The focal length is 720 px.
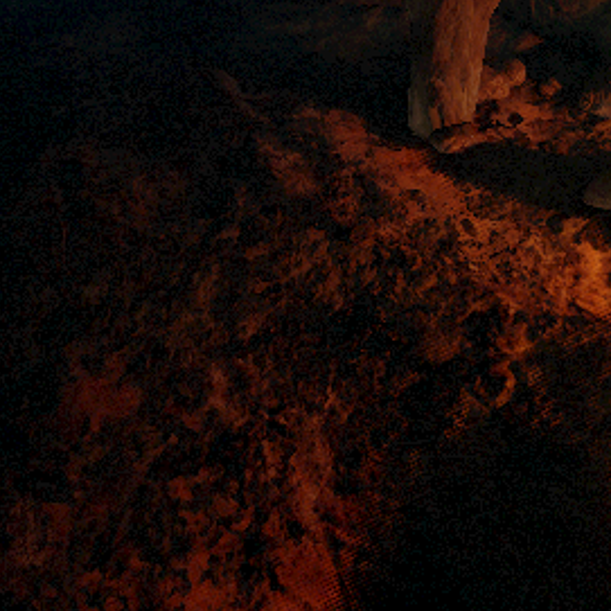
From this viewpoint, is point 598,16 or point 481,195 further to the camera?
point 598,16

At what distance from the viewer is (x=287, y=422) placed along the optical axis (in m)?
2.67

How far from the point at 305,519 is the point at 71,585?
2.42 ft

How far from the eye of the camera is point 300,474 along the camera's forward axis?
2.58 meters

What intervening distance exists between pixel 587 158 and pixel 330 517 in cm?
211

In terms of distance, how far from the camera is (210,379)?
2.78 m

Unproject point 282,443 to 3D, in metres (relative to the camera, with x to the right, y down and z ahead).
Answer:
(-0.07, 0.47, 2.63)

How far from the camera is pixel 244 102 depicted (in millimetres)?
3769

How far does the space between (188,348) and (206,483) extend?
1.81 ft

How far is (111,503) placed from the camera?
247 cm

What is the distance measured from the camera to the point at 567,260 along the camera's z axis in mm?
3081

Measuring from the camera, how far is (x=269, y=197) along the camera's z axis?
3296 millimetres

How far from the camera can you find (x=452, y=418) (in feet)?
8.53

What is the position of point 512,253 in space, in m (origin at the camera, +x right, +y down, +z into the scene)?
(0.91, -0.24, 3.12)

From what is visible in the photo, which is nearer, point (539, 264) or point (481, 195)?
point (539, 264)

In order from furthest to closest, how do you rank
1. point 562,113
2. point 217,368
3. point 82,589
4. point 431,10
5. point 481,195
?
1. point 562,113
2. point 481,195
3. point 431,10
4. point 217,368
5. point 82,589

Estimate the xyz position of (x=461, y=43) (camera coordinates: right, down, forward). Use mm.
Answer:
(720, -1213, 3172)

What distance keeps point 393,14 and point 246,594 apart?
336 cm

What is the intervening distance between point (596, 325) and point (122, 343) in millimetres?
1856

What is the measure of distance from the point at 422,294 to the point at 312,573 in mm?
1182

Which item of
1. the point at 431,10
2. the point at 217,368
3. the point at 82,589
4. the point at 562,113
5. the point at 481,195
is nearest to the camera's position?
the point at 82,589

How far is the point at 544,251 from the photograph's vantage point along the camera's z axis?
3.12 meters
